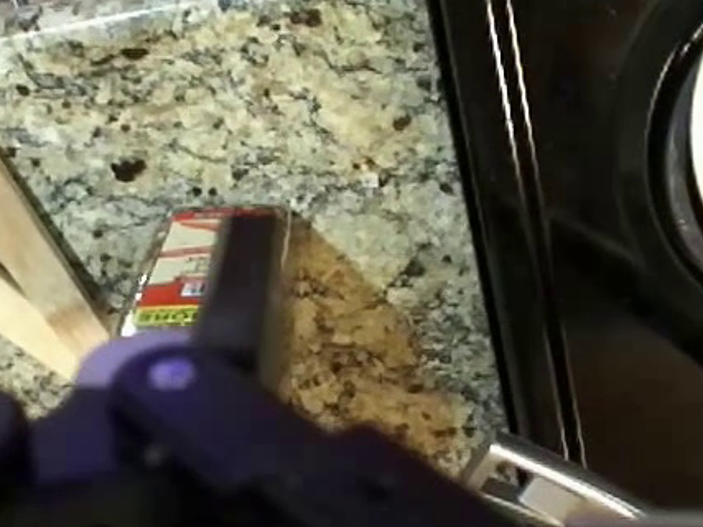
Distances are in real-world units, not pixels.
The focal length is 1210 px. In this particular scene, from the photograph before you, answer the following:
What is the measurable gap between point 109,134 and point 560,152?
187mm

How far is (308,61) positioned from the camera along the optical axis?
1.585 ft

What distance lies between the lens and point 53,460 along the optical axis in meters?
0.114

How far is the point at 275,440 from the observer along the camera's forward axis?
0.342 ft

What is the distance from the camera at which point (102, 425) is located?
0.382 feet

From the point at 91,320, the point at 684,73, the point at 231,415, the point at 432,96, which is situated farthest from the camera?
the point at 91,320

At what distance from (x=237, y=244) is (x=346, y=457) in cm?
5.3

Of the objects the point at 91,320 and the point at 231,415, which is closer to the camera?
the point at 231,415

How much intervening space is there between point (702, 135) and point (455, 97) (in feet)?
0.291

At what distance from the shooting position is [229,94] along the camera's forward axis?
1.609ft

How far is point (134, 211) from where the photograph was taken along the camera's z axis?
0.515 m

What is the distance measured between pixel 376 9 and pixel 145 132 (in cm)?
10.9

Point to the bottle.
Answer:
(168,272)

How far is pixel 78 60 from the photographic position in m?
0.486

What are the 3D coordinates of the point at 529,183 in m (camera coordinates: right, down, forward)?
(0.066, -0.030, 0.444)

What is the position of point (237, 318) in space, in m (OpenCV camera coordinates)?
(-0.012, 0.006, 0.129)

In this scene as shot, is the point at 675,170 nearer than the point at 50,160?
Yes

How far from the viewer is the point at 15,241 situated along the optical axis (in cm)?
50.8

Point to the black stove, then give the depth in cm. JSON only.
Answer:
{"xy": [573, 119], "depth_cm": 43.4}
